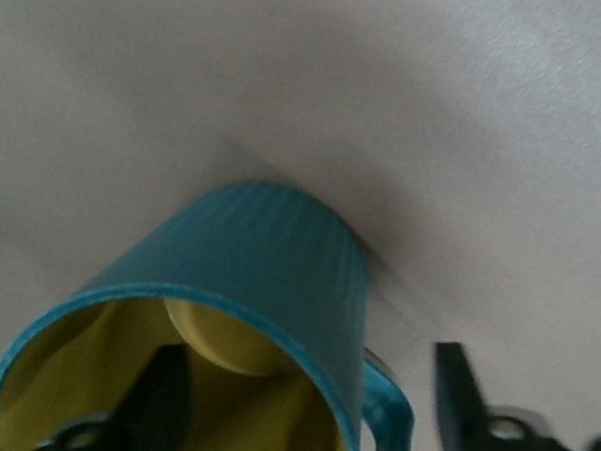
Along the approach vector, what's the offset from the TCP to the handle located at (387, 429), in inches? approx. 1.5 inches
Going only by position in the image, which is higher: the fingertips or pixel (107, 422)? the fingertips
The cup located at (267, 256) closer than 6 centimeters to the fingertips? yes
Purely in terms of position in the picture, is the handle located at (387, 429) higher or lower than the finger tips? lower
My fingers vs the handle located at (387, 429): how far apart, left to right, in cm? right by 2.4 centimeters
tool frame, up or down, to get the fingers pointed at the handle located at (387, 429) down
